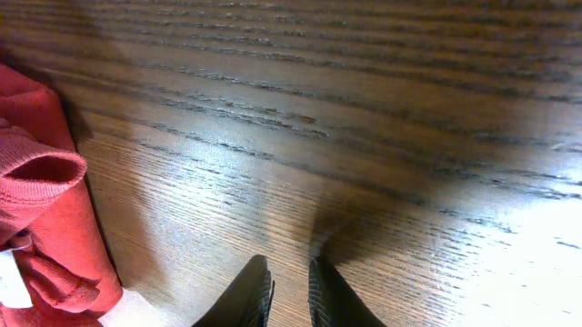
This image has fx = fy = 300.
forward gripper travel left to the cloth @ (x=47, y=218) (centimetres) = 3.6
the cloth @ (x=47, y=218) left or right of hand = left
